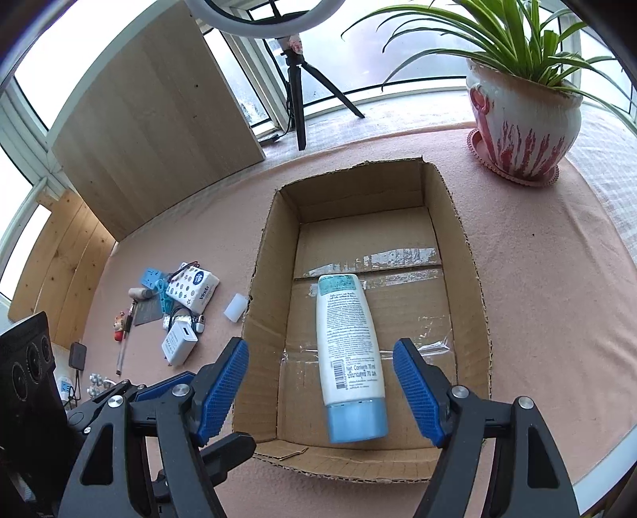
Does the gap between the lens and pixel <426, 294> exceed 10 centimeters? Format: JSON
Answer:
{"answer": true}
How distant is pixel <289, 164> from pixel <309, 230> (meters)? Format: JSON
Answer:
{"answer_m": 0.169}
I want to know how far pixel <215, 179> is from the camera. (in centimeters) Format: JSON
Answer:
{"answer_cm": 46.1}
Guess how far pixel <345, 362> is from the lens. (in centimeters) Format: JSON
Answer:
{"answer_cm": 17.2}
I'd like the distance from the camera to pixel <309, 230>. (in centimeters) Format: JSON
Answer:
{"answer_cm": 29.0}
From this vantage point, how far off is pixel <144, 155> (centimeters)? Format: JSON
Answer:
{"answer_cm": 39.1}
